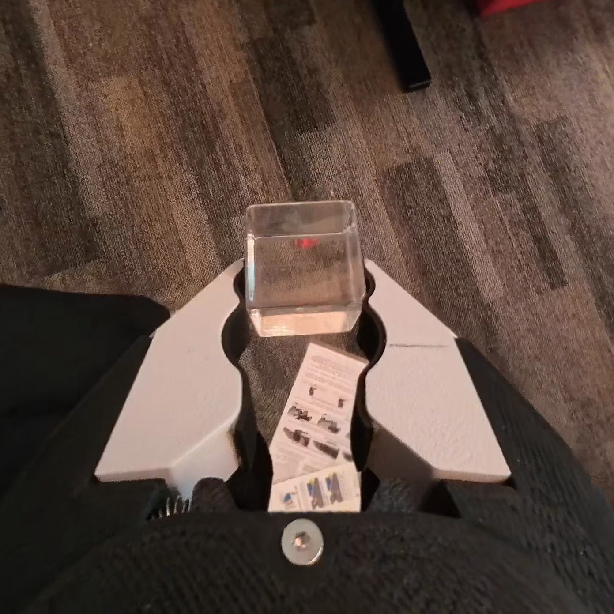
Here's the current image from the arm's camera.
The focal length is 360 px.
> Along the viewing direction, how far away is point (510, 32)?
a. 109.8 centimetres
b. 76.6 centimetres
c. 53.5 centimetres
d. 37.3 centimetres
a. 109.8 centimetres
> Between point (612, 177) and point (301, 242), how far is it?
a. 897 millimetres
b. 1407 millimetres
b. 1407 millimetres
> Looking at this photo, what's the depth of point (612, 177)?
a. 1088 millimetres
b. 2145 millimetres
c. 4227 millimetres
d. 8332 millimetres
a. 1088 millimetres
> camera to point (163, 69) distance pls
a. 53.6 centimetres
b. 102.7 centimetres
b. 102.7 centimetres
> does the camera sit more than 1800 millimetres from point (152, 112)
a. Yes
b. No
b. No
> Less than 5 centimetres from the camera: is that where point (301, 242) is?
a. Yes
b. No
b. No
